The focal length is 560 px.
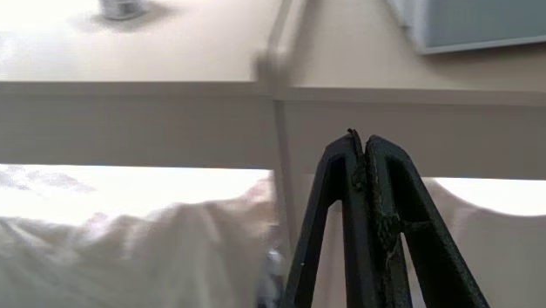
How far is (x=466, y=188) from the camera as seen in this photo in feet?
2.407

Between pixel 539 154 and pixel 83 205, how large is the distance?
0.650 m

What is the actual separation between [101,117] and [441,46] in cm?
31.5

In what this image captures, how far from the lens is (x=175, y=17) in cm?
61.6

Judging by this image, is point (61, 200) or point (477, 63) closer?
point (477, 63)

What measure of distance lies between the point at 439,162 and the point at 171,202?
1.369ft

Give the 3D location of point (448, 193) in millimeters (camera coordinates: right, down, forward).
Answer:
(231, 51, 735)

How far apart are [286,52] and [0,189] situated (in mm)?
632

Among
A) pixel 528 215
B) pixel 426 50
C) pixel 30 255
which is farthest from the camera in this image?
pixel 30 255

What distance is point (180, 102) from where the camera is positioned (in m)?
0.525

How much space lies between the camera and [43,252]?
34.26 inches

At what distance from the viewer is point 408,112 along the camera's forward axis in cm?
48.6

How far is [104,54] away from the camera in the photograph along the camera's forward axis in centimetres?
56.1

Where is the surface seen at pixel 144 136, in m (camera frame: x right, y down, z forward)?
(-0.121, -0.016, 0.557)

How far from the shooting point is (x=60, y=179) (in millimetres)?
906

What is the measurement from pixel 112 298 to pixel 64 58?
429 millimetres

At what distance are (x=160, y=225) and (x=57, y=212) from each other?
178mm

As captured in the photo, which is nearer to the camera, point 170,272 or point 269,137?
point 269,137

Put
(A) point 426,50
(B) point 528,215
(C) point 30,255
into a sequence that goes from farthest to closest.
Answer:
1. (C) point 30,255
2. (B) point 528,215
3. (A) point 426,50

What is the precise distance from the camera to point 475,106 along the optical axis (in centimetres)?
47.1

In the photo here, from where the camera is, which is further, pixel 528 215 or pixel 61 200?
pixel 61 200

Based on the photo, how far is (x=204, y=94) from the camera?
1.683 ft

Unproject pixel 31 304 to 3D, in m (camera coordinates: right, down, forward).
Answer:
(-0.371, 0.234, 0.900)
